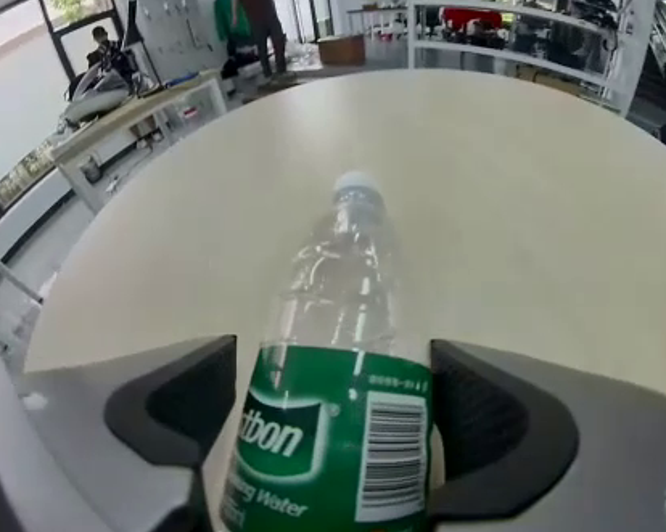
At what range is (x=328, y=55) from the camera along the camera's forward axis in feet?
8.348

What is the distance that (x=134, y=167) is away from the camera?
6.708ft

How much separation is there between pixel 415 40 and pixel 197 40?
9.400ft

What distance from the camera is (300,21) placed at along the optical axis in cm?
390.4

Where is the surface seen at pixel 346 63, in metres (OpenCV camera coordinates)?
(0.185, -2.701, 2.558)

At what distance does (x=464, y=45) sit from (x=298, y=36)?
5.053 metres

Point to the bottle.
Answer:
(337, 301)

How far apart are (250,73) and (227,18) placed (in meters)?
1.052

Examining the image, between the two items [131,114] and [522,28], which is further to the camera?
[522,28]

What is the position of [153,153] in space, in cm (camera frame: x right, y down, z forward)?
(-202.0, -117.7, 214.3)

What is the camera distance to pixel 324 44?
241.9cm

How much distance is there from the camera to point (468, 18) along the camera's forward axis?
2115mm

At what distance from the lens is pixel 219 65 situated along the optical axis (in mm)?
2861

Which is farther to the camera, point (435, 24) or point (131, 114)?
point (435, 24)

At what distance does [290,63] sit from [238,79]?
0.871 m

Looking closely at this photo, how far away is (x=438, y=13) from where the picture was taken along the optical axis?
3466 mm

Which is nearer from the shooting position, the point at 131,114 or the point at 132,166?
the point at 131,114

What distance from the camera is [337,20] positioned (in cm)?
459.4
